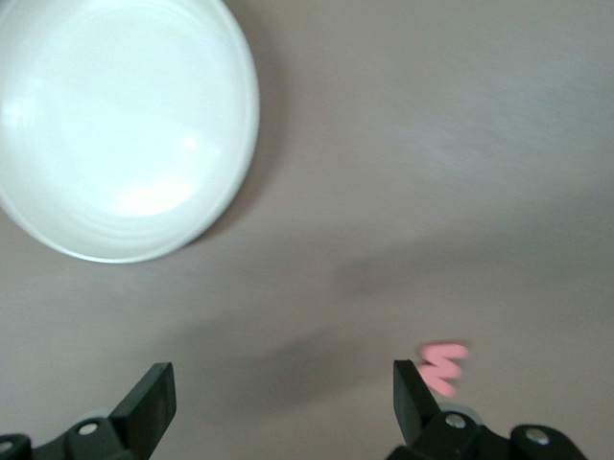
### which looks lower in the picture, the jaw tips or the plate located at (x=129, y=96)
the jaw tips

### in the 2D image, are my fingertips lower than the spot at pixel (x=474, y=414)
no

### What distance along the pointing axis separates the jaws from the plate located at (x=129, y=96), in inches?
4.4 inches

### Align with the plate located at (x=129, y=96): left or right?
left

